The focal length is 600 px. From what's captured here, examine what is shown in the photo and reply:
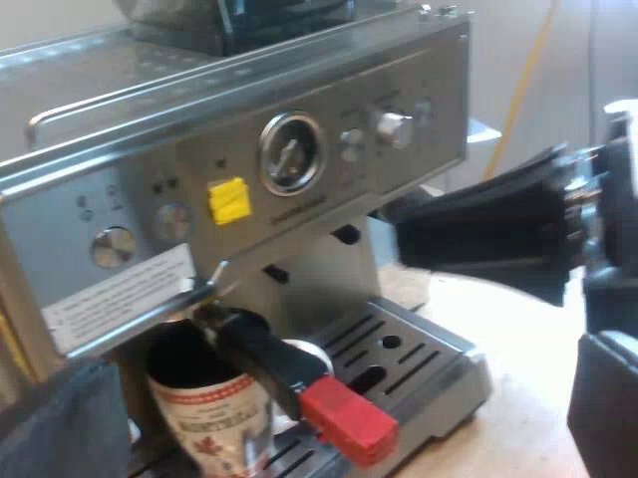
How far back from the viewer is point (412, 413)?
1.480ft

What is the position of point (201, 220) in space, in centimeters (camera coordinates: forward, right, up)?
(29.0, -6.0, 1.6)

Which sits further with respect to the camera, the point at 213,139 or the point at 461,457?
the point at 461,457

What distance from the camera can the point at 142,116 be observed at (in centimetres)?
25.5

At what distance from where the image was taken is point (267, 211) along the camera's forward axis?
316 mm

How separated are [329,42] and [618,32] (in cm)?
120.5

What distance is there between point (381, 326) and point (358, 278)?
0.162ft

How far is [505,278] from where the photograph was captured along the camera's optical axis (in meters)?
0.240

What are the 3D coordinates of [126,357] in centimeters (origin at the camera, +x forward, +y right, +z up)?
(41.4, -13.7, -7.0)

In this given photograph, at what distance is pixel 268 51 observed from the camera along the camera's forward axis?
11.88 inches

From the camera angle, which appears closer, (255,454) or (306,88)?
(306,88)

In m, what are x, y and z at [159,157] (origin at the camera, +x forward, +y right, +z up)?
(0.263, -0.073, 0.042)

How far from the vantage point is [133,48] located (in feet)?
1.312

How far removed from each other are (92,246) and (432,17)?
9.30 inches

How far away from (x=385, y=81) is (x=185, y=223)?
140 mm

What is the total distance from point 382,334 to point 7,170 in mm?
358

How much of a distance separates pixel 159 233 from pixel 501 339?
0.405 metres

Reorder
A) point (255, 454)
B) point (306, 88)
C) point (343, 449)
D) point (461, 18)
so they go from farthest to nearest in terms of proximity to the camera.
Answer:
point (255, 454)
point (461, 18)
point (306, 88)
point (343, 449)

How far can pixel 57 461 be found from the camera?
9.4 cm

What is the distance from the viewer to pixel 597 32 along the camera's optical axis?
4.338 feet

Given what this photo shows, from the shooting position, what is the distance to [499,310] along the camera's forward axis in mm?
623

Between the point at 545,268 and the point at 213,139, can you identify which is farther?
the point at 213,139

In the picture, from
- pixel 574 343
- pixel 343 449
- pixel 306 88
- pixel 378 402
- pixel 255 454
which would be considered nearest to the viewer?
pixel 343 449
